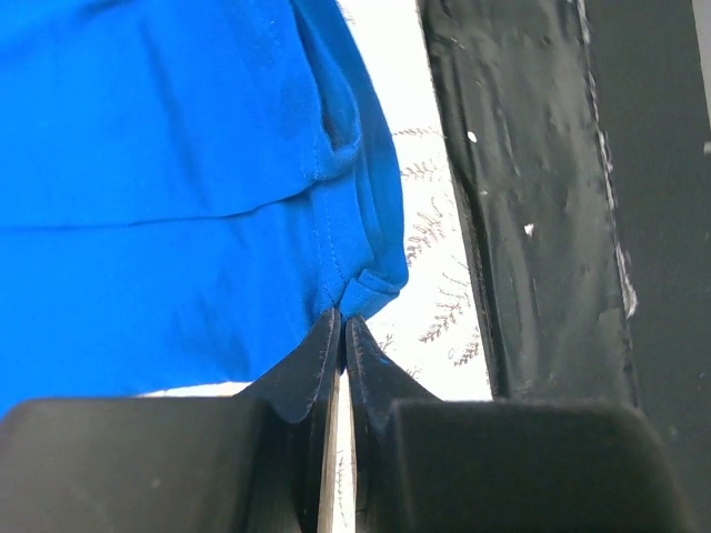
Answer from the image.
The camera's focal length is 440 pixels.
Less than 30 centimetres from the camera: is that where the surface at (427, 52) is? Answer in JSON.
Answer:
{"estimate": true}
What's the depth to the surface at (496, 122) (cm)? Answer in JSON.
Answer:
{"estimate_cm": 20.3}
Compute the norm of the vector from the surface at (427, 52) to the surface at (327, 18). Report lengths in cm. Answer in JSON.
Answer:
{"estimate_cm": 4.9}
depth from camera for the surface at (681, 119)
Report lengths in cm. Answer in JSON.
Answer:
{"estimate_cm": 20.8}
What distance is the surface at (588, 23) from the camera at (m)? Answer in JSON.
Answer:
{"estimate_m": 0.203}
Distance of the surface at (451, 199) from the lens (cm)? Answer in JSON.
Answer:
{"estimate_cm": 20.1}
